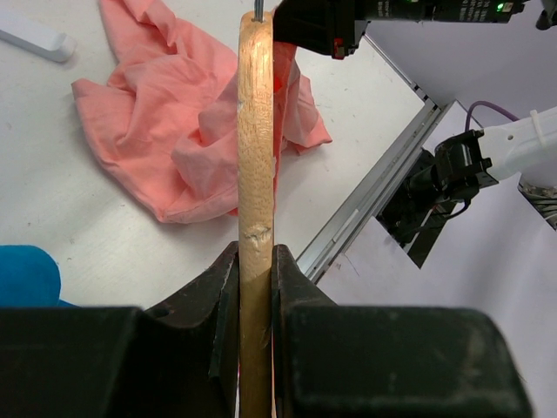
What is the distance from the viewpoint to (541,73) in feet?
2.026

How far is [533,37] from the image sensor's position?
0.594 metres

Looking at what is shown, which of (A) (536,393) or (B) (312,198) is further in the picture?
(A) (536,393)

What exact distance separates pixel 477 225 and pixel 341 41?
1.723 ft

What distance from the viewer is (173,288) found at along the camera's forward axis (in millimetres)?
397

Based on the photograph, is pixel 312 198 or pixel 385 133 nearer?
pixel 312 198

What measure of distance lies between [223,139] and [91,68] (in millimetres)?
232

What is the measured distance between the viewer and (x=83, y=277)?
0.364 metres

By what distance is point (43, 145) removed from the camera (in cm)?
39.0

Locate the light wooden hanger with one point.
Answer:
[255, 131]

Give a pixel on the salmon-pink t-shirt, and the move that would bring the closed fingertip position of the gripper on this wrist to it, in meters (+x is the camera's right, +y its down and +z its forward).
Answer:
(165, 131), offset (-0.125, -0.116, 0.268)

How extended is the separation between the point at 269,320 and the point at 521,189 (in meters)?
0.846

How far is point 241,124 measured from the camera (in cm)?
10.7

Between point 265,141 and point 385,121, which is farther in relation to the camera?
point 385,121

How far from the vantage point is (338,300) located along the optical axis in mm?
476

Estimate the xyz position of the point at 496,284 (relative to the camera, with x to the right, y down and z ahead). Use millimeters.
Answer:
(413, 133, 622)

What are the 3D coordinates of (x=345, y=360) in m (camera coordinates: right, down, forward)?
(0.007, 0.014, 0.031)

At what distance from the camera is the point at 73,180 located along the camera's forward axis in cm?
39.1

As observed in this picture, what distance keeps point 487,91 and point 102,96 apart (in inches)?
27.96
